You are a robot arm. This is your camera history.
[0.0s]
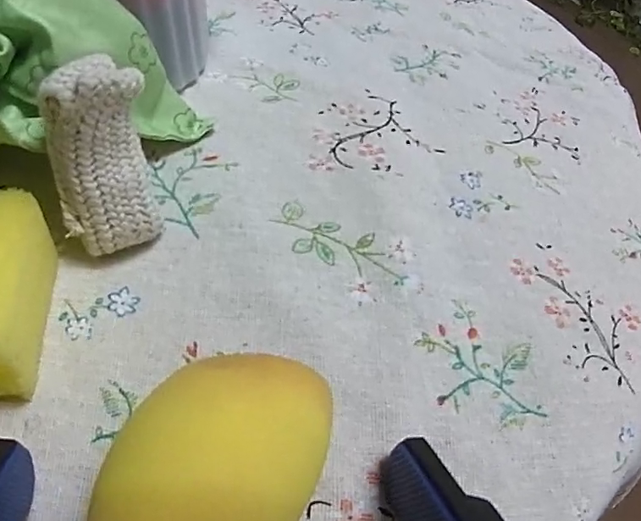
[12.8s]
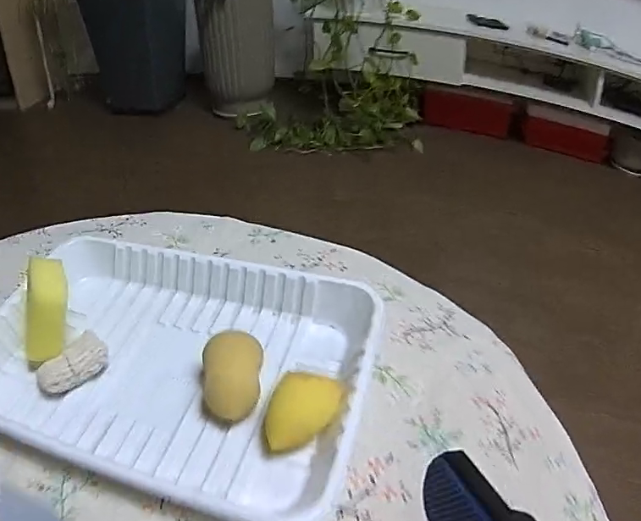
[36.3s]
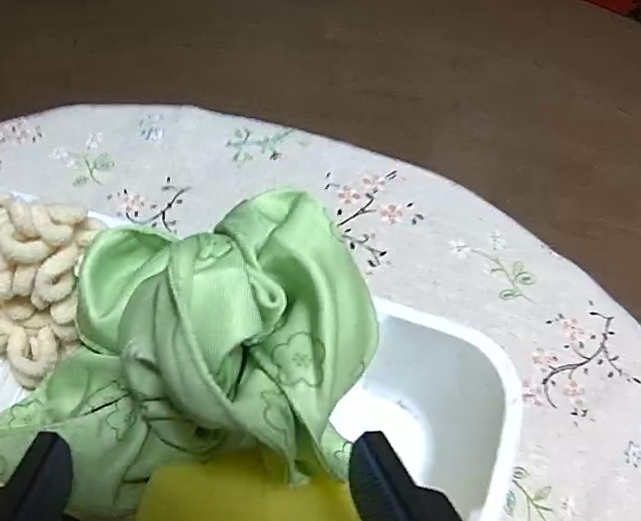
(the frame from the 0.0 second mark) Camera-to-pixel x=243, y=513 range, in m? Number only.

0.079

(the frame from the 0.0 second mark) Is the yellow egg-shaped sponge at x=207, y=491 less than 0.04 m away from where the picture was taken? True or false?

false

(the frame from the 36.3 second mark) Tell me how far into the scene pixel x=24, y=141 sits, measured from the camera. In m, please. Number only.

0.246

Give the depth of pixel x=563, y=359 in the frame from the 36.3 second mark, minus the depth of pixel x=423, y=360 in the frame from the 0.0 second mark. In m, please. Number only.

0.053

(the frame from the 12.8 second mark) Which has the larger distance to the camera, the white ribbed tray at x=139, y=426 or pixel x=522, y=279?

pixel x=522, y=279

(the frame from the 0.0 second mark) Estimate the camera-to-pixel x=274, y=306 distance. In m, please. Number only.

0.143

